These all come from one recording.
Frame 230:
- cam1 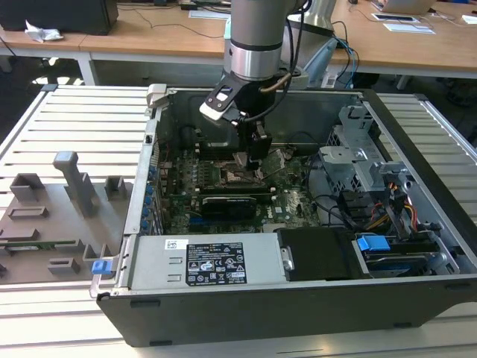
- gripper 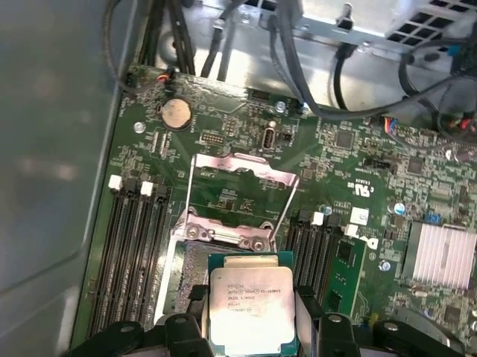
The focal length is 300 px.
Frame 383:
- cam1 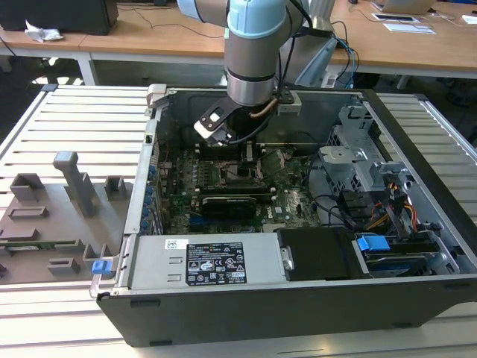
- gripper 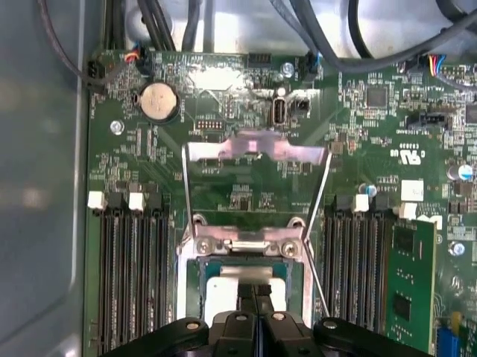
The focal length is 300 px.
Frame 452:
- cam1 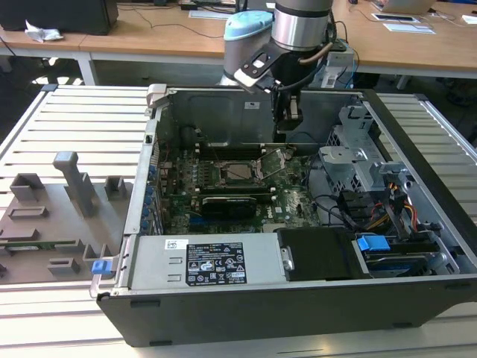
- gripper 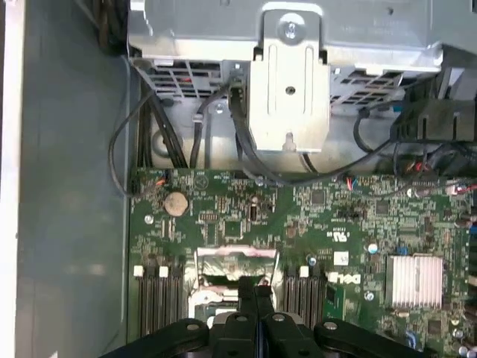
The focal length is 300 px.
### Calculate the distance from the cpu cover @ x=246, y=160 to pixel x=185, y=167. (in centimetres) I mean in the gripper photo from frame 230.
4.3 centimetres

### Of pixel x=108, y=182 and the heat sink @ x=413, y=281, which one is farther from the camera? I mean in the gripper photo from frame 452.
The heat sink @ x=413, y=281

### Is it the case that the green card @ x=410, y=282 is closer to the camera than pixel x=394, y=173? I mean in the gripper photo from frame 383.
Yes

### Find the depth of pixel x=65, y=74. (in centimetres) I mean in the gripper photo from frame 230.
13.8 centimetres

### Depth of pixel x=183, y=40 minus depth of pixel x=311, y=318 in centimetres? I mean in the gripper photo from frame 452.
-8.1 centimetres

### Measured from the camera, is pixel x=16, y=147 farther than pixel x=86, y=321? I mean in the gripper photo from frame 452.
No

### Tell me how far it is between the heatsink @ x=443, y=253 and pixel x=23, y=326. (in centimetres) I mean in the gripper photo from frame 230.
26.6 centimetres

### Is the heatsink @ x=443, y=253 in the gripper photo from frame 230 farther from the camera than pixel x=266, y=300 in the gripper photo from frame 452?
Yes

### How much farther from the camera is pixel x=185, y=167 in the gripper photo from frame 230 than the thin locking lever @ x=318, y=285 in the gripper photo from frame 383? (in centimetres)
5.8 centimetres

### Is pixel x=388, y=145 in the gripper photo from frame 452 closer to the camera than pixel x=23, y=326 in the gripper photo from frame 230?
No

